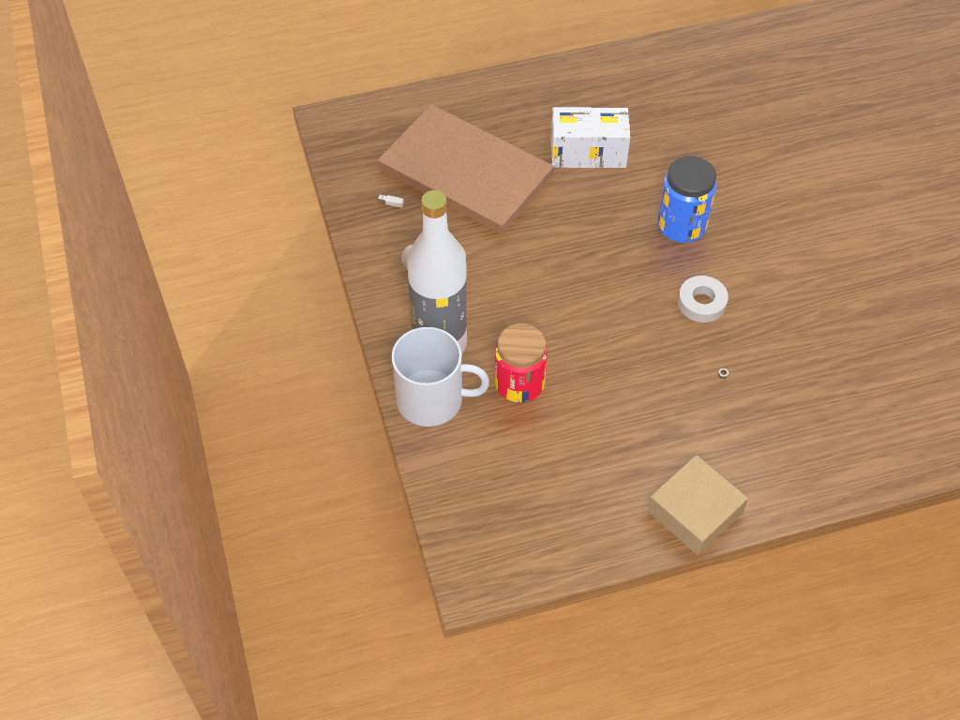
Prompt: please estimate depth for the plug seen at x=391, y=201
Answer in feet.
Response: Its depth is about 6.5 feet.

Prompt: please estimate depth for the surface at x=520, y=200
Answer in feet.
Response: Its depth is about 6.4 feet.

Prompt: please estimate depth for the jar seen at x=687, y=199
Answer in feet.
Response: Its depth is about 6.1 feet.

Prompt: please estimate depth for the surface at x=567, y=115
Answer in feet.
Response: Its depth is about 6.5 feet.

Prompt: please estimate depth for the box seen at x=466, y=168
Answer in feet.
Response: Its depth is about 6.6 feet.

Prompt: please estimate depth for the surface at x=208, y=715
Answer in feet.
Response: Its depth is about 5.2 feet.

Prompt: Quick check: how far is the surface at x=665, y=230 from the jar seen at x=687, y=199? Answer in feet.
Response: 0.3 feet

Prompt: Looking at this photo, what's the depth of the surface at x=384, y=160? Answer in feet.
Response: The surface at x=384, y=160 sits about 6.6 feet away.

